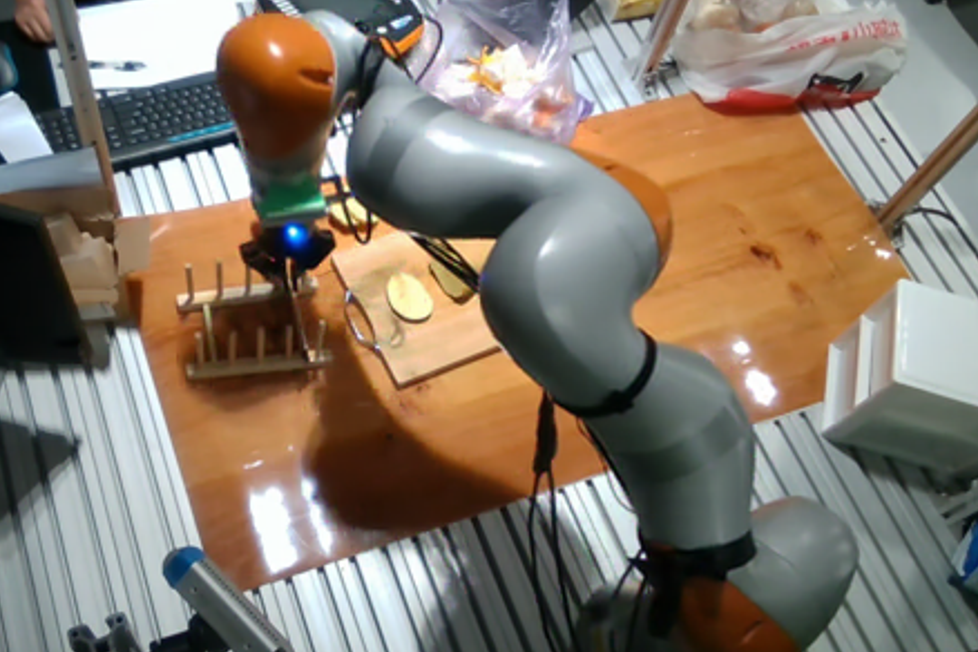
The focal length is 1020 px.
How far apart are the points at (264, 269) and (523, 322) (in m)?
0.55
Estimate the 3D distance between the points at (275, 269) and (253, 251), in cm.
4.4
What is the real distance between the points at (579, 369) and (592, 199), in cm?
15.3
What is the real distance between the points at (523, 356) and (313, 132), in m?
0.38
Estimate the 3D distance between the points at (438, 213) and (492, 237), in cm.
7.2
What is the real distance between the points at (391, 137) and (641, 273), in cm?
27.1
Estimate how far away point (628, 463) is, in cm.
96.6
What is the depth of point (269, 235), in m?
1.28
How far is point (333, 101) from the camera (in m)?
1.09
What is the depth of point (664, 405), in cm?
91.8
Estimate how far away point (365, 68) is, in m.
1.11
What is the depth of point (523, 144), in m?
0.97
